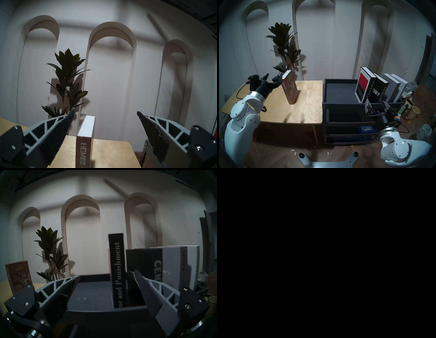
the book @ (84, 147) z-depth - 0.23 m
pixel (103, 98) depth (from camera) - 1.71 m
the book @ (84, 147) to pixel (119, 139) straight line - 1.75 m
